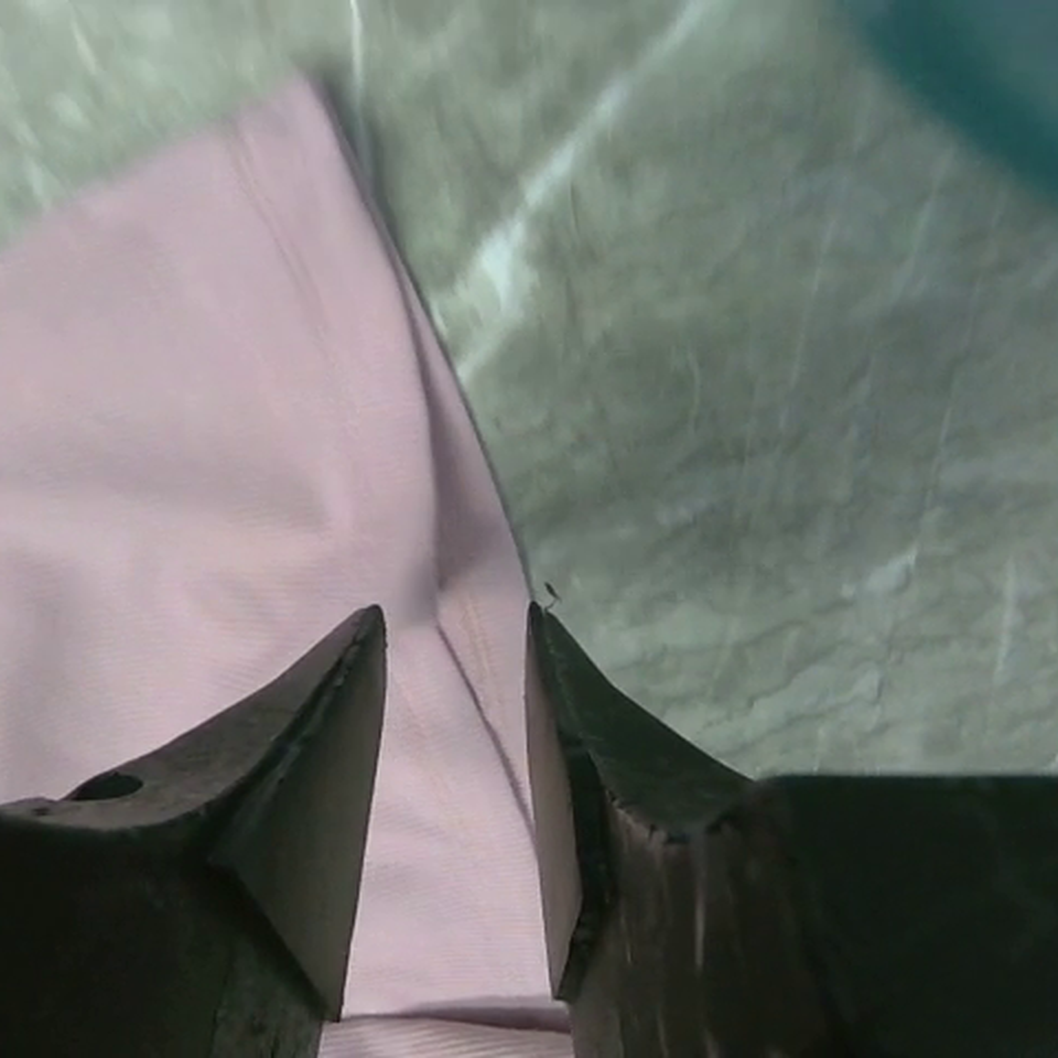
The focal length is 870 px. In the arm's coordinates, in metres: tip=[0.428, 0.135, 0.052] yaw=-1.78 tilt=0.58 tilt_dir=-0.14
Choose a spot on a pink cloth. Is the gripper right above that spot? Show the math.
Pink cloth: at (84, 472)
Spot straight below the gripper: (468, 557)
Error right in the picture ≈ -0.081 m
Error up in the picture ≈ 0.019 m
Picture right, in the arm's axes = (cos(yaw), sin(yaw)) = (cos(-1.78), sin(-1.78)) = (-0.208, -0.978)
Picture up, in the arm's axes = (-sin(yaw), cos(yaw)) = (0.978, -0.208)
Move = error right * picture right + error up * picture up = -0.081 * (-0.208, -0.978) + 0.019 * (0.978, -0.208) = (0.035, 0.075) m
New position = tip + move = (0.428, 0.135) + (0.035, 0.075) = (0.463, 0.210) m
Distance to move = sqrt(0.035^2 + 0.075^2) = 0.083 m
Lined up (within 0.02 m)? 0.083 >= 0.02, so no
